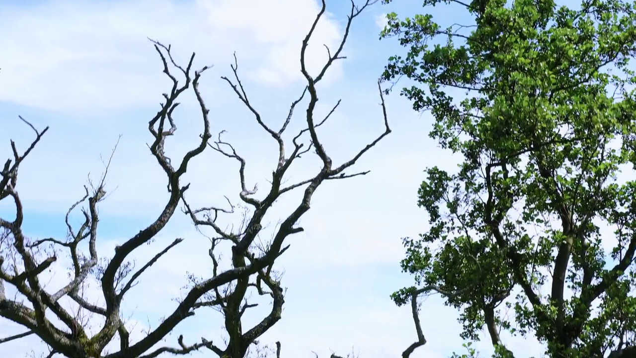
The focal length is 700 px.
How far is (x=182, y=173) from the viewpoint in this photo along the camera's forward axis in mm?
12633

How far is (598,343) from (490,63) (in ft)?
21.6

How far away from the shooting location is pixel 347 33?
44.2ft

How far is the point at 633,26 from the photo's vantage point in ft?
52.8

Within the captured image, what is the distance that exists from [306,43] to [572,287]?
8100 mm

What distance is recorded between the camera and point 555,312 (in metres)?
14.2

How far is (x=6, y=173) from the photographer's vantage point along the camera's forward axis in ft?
38.3

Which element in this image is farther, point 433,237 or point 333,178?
point 433,237

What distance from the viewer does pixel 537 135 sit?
574 inches

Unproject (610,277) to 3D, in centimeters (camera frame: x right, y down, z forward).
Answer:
(621, 209, 1479)

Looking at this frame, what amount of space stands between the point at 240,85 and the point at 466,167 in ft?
17.8

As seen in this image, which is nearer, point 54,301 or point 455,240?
point 54,301

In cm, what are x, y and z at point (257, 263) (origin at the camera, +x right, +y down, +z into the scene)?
(-107, 149, 1229)

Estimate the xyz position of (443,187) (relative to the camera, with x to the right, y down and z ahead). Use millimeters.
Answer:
(2850, 186, 15820)

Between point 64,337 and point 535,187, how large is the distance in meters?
10.0

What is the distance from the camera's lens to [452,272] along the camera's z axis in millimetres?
15578

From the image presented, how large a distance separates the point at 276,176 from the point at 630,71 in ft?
28.9

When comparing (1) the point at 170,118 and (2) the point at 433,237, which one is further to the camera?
(2) the point at 433,237

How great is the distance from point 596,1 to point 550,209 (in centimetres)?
549

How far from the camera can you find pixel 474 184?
1582 centimetres

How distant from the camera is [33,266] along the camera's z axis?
467 inches
